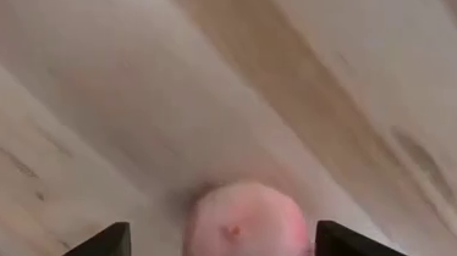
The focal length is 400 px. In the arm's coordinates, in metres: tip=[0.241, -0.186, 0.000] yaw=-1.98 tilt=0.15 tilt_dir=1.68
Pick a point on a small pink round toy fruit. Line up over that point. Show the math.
Small pink round toy fruit: pixel (247, 246)
Spot straight below the gripper: (230, 237)
Gap right in the image ≈ 0.004 m
Gap up in the image ≈ 0.009 m, after correcting for the viewing angle (in raw pixels, the point is below the landing spot)
Image right, in the arm's axes = (cos(yaw), sin(yaw)) = (cos(-1.98), sin(-1.98)) = (-0.398, -0.917)
Image up, in the arm's axes = (-sin(yaw), cos(yaw)) = (0.917, -0.398)
Move = gap right * image right + gap up * image up = 0.004 * (-0.398, -0.917) + 0.009 * (0.917, -0.398) = (0.007, -0.007) m
Goal = tip + move = (0.241, -0.186) + (0.007, -0.007) = (0.248, -0.193) m
Distance to move = sqrt(0.007^2 + (-0.007)^2) = 0.010 m
Lined up before the move (within 0.02 m)? 0.010 < 0.02, so yes
